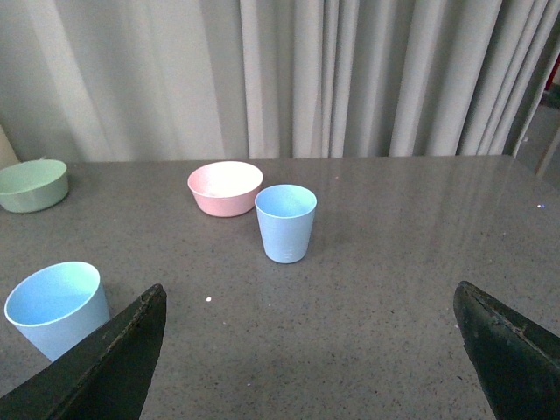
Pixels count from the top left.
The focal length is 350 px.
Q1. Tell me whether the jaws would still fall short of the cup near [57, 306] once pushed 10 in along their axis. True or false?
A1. False.

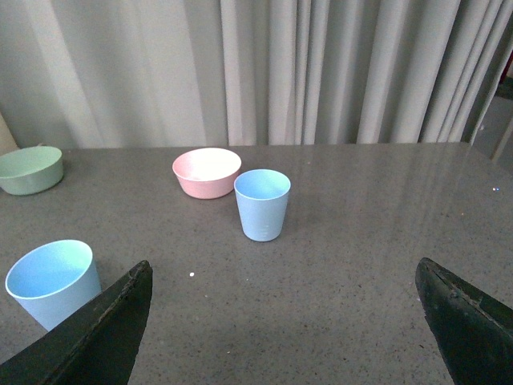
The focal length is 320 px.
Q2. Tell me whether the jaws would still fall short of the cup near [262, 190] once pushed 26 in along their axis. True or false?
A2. False.

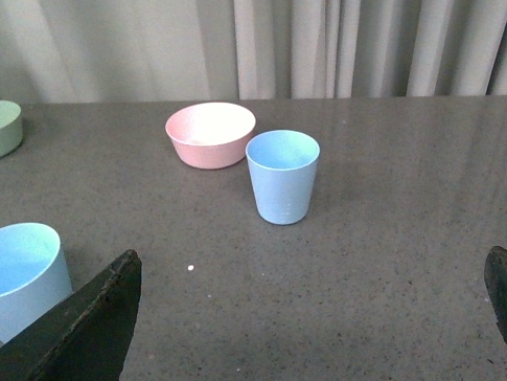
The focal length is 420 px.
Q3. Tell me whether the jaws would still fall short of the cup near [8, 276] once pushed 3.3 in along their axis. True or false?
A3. True.

